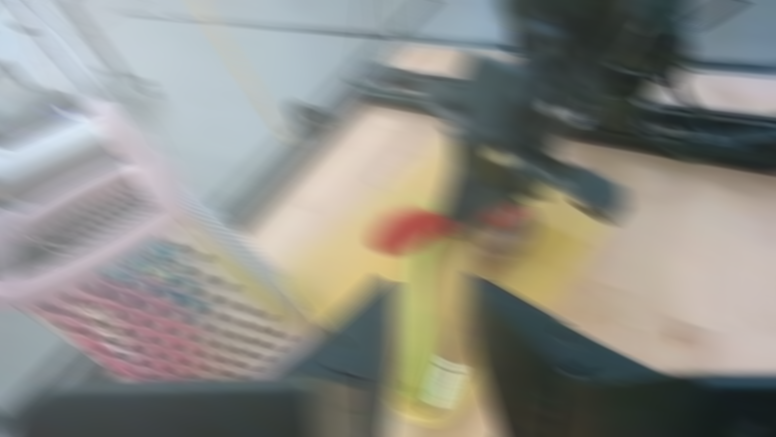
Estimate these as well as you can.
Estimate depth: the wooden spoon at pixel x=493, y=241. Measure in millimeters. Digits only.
393
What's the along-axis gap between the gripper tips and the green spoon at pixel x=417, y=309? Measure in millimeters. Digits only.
225
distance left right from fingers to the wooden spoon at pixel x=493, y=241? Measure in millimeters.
right by 91
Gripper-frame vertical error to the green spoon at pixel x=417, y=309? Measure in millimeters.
down by 148
